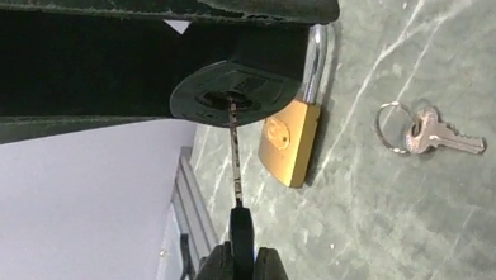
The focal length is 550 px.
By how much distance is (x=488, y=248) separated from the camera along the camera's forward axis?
18.3 cm

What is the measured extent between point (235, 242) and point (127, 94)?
2.33 inches

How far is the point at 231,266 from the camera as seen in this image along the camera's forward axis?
0.402ft

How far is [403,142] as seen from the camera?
24.0cm

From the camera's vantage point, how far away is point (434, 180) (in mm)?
215

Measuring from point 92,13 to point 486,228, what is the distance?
0.482ft

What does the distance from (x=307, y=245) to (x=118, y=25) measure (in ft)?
0.631

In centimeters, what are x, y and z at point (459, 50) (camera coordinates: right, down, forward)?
(8.2, -3.4, 21.2)

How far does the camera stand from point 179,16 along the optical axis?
0.372 feet

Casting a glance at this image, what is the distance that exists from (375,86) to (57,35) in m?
0.157

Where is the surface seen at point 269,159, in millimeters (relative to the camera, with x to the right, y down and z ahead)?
(14, 13, 351)

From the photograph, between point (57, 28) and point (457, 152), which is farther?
point (457, 152)

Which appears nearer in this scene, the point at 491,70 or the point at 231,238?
the point at 231,238

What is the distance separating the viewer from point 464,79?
0.681 feet

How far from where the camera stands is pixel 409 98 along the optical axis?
240 millimetres

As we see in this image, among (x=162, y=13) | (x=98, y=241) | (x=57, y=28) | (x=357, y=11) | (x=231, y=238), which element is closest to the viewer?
(x=162, y=13)

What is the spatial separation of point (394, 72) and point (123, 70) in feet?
0.447

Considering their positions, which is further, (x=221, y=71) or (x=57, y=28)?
(x=57, y=28)

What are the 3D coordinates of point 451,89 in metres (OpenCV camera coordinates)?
(0.080, -0.020, 0.213)

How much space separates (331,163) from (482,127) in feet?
0.376

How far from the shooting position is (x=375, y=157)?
260 millimetres

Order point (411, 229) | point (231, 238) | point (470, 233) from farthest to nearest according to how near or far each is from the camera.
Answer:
point (411, 229) → point (470, 233) → point (231, 238)

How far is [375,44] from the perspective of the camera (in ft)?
0.899
